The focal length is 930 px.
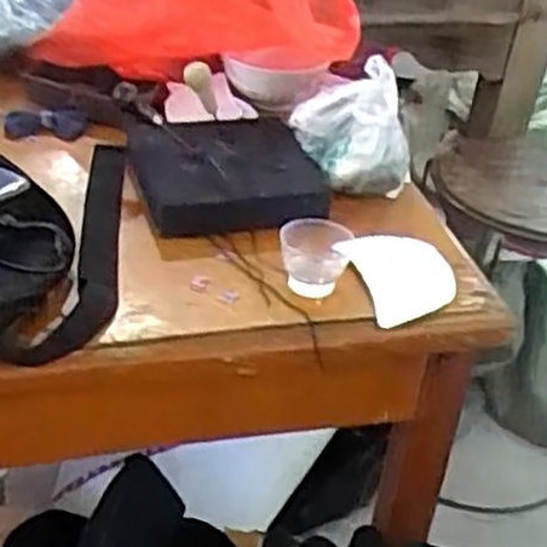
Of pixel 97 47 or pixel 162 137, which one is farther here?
pixel 97 47

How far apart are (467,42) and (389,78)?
1.994 ft

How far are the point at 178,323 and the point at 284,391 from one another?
0.099 m

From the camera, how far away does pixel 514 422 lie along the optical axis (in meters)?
1.396

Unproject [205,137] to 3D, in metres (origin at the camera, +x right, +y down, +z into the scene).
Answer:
(-0.062, -0.124, 0.857)

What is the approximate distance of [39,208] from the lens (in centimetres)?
70.9

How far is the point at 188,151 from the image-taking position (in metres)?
0.833

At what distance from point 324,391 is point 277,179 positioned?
0.655 ft

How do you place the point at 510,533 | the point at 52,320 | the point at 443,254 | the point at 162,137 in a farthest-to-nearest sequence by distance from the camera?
the point at 510,533, the point at 162,137, the point at 443,254, the point at 52,320

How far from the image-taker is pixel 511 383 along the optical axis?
1.383 metres

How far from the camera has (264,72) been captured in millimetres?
941

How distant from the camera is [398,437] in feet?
2.681

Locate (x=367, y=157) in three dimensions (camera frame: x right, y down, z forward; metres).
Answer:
(0.082, -0.101, 0.819)

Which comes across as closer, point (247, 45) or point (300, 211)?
point (300, 211)

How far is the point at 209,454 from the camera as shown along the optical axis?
107.7 centimetres

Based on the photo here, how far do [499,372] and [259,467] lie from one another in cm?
44.1

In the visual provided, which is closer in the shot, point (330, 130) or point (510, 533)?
point (330, 130)

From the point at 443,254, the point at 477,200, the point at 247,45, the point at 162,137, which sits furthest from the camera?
the point at 477,200

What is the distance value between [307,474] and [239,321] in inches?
22.03

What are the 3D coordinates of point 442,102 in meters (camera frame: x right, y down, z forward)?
(0.375, -0.380, 2.071)

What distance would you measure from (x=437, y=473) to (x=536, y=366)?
505mm

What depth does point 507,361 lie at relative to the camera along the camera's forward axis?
1.377 meters

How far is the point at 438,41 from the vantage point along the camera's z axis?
1.380m
